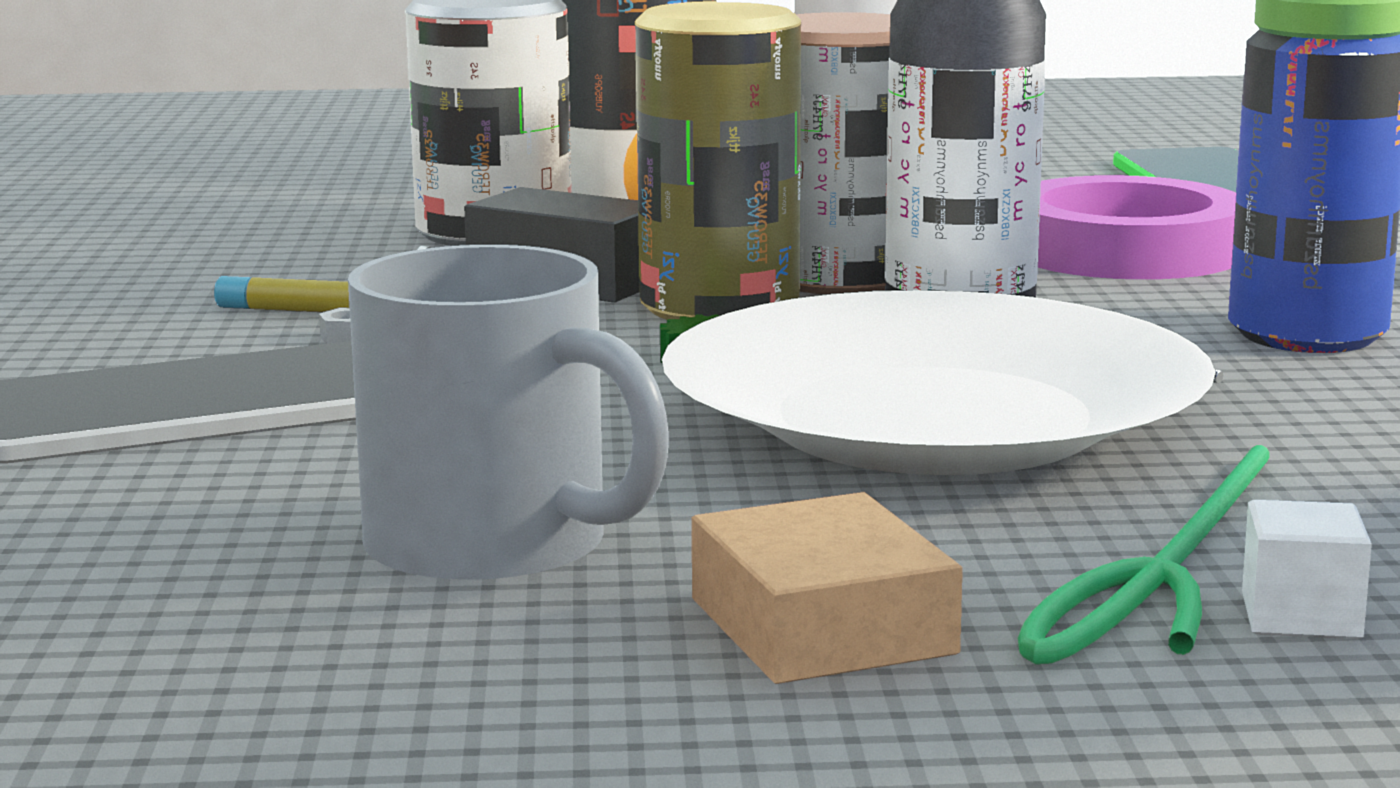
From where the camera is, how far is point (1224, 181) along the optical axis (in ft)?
3.651

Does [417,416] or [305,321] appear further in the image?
[305,321]

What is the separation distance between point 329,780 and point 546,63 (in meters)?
0.549

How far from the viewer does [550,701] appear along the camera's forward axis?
1.814ft

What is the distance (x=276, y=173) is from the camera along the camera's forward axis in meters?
1.193

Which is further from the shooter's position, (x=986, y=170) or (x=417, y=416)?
(x=986, y=170)

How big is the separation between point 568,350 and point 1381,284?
0.370 meters

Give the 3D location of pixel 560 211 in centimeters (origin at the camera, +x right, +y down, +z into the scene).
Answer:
(-5.9, -7.7, 93.6)

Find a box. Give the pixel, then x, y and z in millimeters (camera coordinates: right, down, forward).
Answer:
(825, 586), at (32, 48, 558)

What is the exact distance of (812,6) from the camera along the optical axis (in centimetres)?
109.3

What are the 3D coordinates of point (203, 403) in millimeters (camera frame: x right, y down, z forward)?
(-172, 3, 767)

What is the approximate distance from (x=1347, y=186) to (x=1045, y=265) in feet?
0.586

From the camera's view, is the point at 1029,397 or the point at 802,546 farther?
the point at 1029,397

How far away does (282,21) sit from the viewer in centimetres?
463.3

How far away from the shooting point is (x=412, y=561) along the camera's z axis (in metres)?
0.634

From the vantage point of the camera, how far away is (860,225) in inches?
36.32

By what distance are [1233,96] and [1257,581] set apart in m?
0.876

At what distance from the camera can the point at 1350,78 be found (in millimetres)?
808
